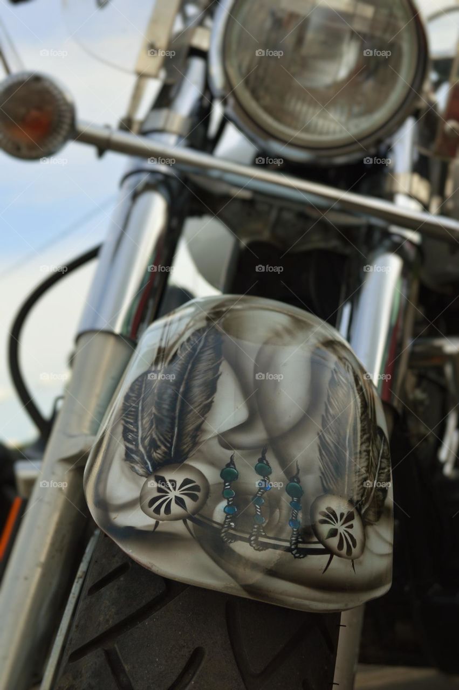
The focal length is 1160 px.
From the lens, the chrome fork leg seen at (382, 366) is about 1.010 m away.
